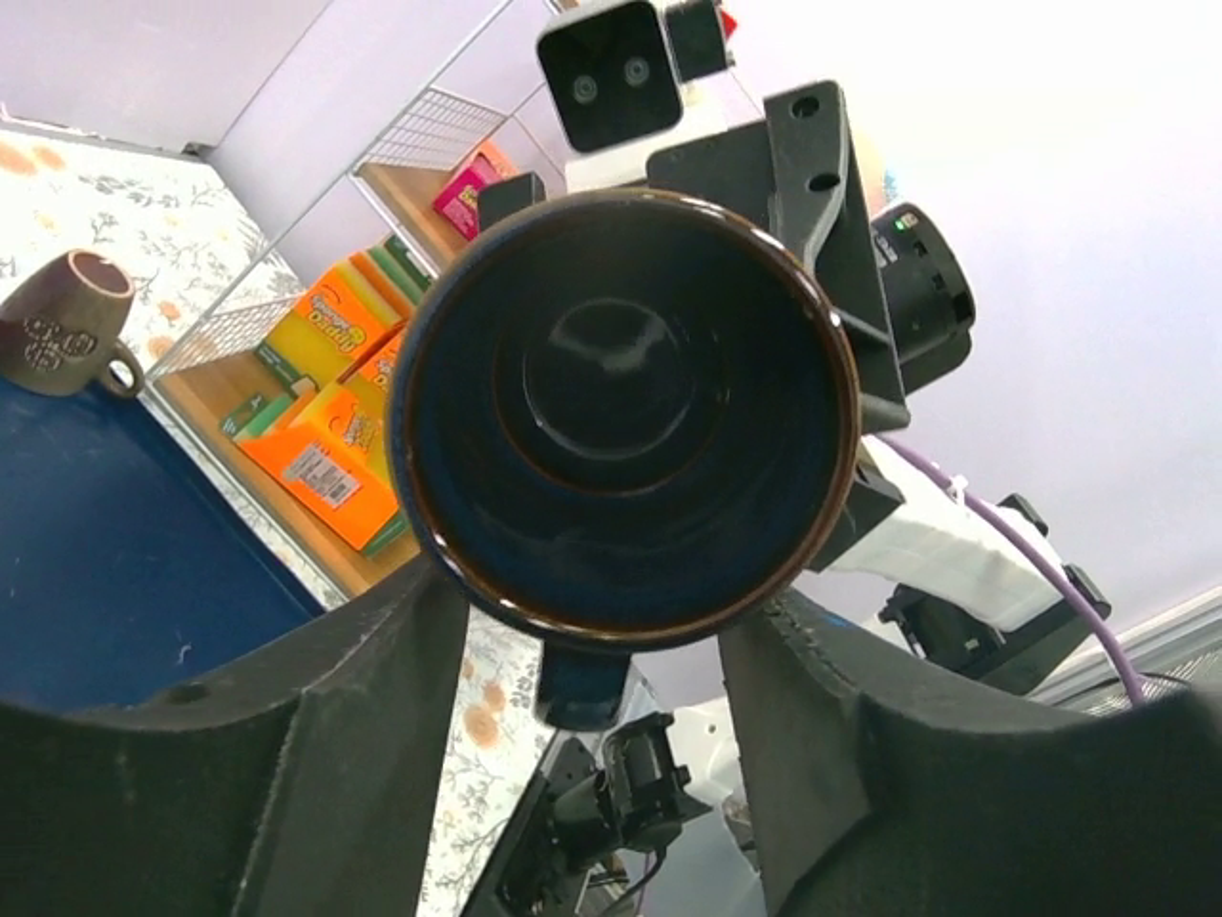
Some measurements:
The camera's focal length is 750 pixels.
**Slicing the image top to bottom at a point between the dark blue mug and the handle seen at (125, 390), would the dark blue mug be in the right or left half?**
Right.

**To get the handle more centred, should the arm rotate the camera a bit left?**
Yes.

**Suppose the tray seen at (138, 583) gets flicked horizontally so it crosses the whole picture before leaving. Does it go left or right?**
Right.

**In a depth map coloured red for near and blue for far, would the dark blue mug be bluer than the handle?**
No.

